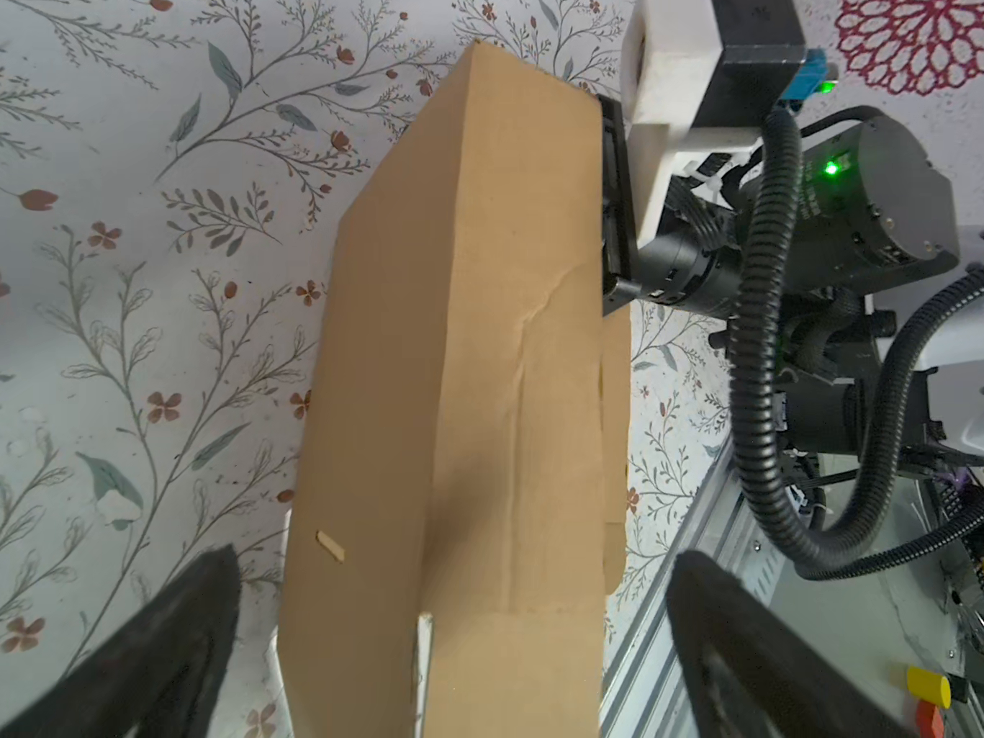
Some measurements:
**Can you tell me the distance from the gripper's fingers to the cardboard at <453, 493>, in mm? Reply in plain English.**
Measured from the fingertips, the cardboard at <453, 493> is 21 millimetres away.

